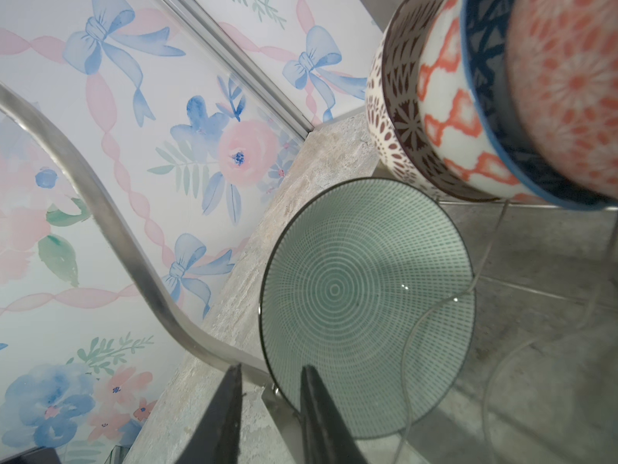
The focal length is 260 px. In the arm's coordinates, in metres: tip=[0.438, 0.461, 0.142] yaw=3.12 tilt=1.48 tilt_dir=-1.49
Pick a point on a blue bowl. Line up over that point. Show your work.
Blue bowl: at (486, 13)
Going straight down, the gripper lands at: (361, 426)
Error right in the image ~ 0.128 m
Error up in the image ~ 0.065 m
Image right, in the arm's axes = (cos(yaw), sin(yaw)) = (cos(3.12), sin(3.12)) = (-1.000, 0.022)
Image up, in the arm's axes = (-sin(yaw), cos(yaw)) = (-0.022, -1.000)
Move = error right * image right + error up * image up = 0.128 * (-1.000, 0.022) + 0.065 * (-0.022, -1.000) = (-0.129, -0.062) m
Target = tip + move = (0.438, 0.461) + (-0.129, -0.062) = (0.309, 0.399) m
Length of the move = sqrt((-0.129)**2 + (-0.062)**2) = 0.143 m
Lined up already (within 0.02 m)? 0.143 >= 0.02, so no
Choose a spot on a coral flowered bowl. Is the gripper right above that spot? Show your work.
Coral flowered bowl: at (455, 130)
Going straight down, the gripper lands at: (361, 426)
Error right in the image ~ 0.101 m
Error up in the image ~ 0.058 m
Image right, in the arm's axes = (cos(yaw), sin(yaw)) = (cos(3.12), sin(3.12)) = (-1.000, 0.022)
Image up, in the arm's axes = (-sin(yaw), cos(yaw)) = (-0.022, -1.000)
Move = error right * image right + error up * image up = 0.101 * (-1.000, 0.022) + 0.058 * (-0.022, -1.000) = (-0.102, -0.056) m
Target = tip + move = (0.438, 0.461) + (-0.102, -0.056) = (0.336, 0.405) m
Length of the move = sqrt((-0.102)**2 + (-0.056)**2) = 0.116 m
Lined up (within 0.02 m)? 0.116 >= 0.02, so no
